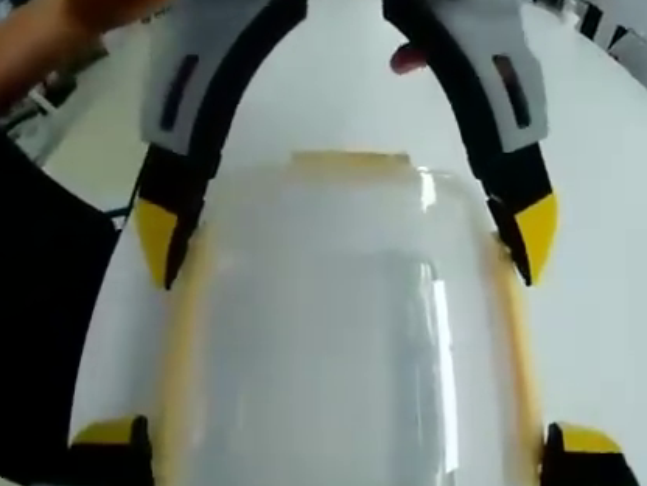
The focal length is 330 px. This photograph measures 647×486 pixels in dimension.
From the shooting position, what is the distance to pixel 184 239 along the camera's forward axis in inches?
5.04

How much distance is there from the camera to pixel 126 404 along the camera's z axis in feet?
0.550

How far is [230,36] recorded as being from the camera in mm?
83

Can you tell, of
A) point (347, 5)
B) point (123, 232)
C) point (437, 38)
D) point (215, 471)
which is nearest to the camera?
point (437, 38)

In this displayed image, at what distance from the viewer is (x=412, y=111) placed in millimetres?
334

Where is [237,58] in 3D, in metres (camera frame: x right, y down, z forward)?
(-0.029, -0.061, 0.093)

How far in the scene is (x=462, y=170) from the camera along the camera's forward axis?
279mm

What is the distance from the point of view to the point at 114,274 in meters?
0.224

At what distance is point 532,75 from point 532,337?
0.575 ft

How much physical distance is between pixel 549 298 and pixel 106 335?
331mm

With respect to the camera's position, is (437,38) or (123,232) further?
(123,232)

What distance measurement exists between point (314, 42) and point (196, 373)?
49.6cm

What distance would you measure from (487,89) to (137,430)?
0.159 metres

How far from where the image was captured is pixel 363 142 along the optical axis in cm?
29.9

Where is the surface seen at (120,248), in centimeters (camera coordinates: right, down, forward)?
(-17.1, 0.0, 23.9)

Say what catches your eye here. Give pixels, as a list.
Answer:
- sleeve [0, 295]

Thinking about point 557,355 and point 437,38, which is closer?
point 437,38

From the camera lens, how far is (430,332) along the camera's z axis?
0.632ft
